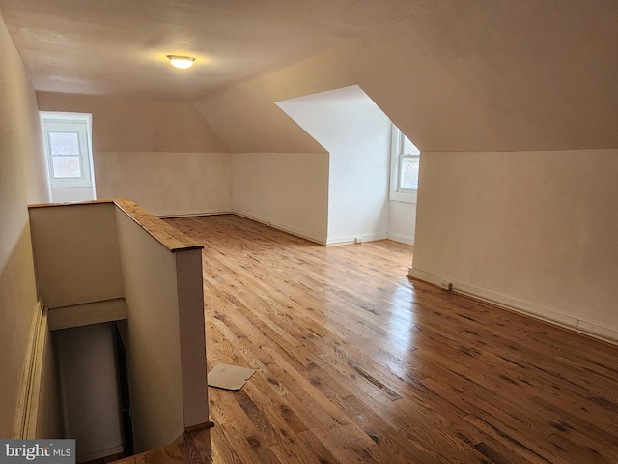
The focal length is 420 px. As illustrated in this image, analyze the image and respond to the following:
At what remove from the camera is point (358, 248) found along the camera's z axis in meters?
5.93

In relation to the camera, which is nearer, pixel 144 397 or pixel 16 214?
pixel 16 214

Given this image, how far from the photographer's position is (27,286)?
2986 mm

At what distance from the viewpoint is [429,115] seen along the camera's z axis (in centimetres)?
372

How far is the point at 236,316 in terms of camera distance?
3.44m

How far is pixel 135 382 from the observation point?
408 cm

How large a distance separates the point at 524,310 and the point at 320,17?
2779mm

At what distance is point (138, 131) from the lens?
7.55 m

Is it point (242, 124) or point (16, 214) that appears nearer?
point (16, 214)

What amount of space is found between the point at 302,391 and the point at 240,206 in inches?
259

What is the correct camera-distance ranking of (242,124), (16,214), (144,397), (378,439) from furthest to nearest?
(242,124)
(144,397)
(16,214)
(378,439)

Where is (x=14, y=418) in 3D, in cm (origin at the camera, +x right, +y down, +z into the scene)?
(-134, 85, 191)

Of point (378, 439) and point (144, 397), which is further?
point (144, 397)

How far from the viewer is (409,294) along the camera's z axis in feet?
13.2

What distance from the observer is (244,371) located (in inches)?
102

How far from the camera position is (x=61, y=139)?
9.05 meters

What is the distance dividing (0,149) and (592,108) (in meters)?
3.44

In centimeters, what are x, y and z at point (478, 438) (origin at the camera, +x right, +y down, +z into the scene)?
(80, 97, 198)

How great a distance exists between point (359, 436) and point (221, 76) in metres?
4.26

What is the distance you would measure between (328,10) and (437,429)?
8.14 ft

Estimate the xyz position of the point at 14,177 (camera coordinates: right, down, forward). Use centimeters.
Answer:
(-191, -35, 272)

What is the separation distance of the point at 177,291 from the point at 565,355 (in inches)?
99.6

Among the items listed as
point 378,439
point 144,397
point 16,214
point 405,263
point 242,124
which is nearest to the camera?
point 378,439
